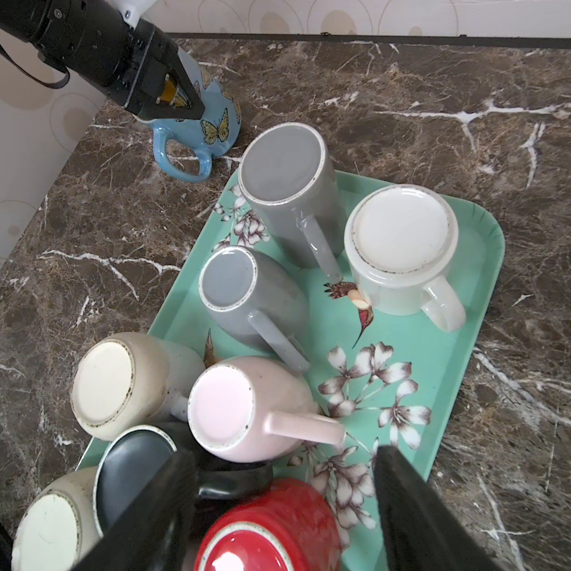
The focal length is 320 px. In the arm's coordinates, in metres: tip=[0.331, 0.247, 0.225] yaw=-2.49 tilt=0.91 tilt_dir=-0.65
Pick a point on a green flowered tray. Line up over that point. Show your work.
Green flowered tray: pixel (369, 349)
Where the gripper would land: (362, 441)
Error right in the image ≈ 0.012 m
Error up in the image ≈ 0.072 m
Image right, in the arm's axes = (cos(yaw), sin(yaw)) = (cos(-2.49), sin(-2.49)) = (-0.795, -0.606)
Image up, in the arm's axes = (-sin(yaw), cos(yaw)) = (0.606, -0.795)
Move = error right × image right + error up × image up = 0.012 × (-0.795, -0.606) + 0.072 × (0.606, -0.795) = (0.034, -0.065) m
New position = tip + move = (0.331, 0.247) + (0.034, -0.065) = (0.365, 0.182) m
Distance to move = √(0.034² + (-0.065)²) = 0.073 m
Lined up before moving (within 0.02 m)? 0.073 ≥ 0.02, so no
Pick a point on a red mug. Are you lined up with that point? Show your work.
Red mug: pixel (280, 532)
Where the gripper would land: (362, 441)
Error right in the image ≈ -0.046 m
Error up in the image ≈ -0.047 m
Image right, in the arm's axes = (cos(yaw), sin(yaw)) = (cos(-2.49), sin(-2.49)) = (-0.795, -0.606)
Image up, in the arm's axes = (-sin(yaw), cos(yaw)) = (0.606, -0.795)
Move = error right × image right + error up × image up = -0.046 × (-0.795, -0.606) + (-0.047) × (0.606, -0.795) = (0.008, 0.065) m
New position = tip + move = (0.331, 0.247) + (0.008, 0.065) = (0.339, 0.312) m
Distance to move = √(0.008² + 0.065²) = 0.065 m
Lined up (within 0.02 m)? 0.065 ≥ 0.02, so no
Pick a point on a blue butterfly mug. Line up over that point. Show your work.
Blue butterfly mug: pixel (210, 135)
Where the gripper would land: (362, 441)
Error right in the image ≈ -0.152 m
Error up in the image ≈ 0.321 m
Image right, in the arm's axes = (cos(yaw), sin(yaw)) = (cos(-2.49), sin(-2.49)) = (-0.795, -0.606)
Image up, in the arm's axes = (-sin(yaw), cos(yaw)) = (0.606, -0.795)
Move = error right × image right + error up × image up = -0.152 × (-0.795, -0.606) + 0.321 × (0.606, -0.795) = (0.315, -0.163) m
New position = tip + move = (0.331, 0.247) + (0.315, -0.163) = (0.646, 0.084) m
Distance to move = √(0.315² + (-0.163)²) = 0.355 m
Lined up before moving (within 0.02 m)? 0.355 ≥ 0.02, so no
